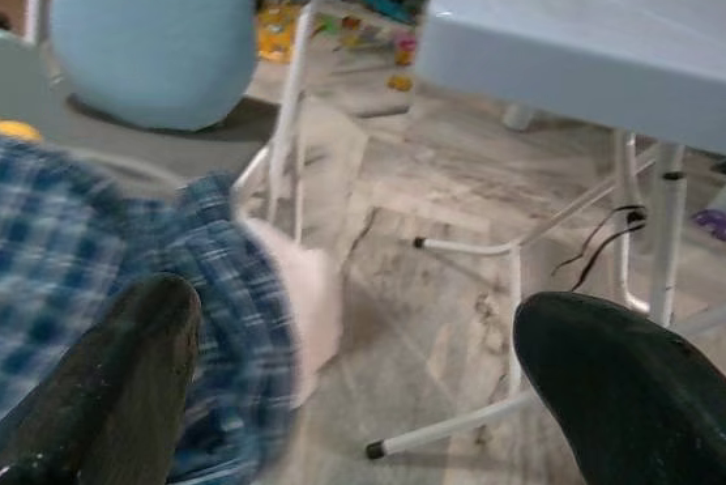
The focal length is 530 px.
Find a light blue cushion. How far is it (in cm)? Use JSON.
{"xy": [162, 35], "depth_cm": 72.5}
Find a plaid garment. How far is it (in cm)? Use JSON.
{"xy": [28, 241], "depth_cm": 21.7}
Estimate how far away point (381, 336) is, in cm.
109.3
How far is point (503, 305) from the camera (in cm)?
119.6
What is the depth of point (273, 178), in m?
0.823
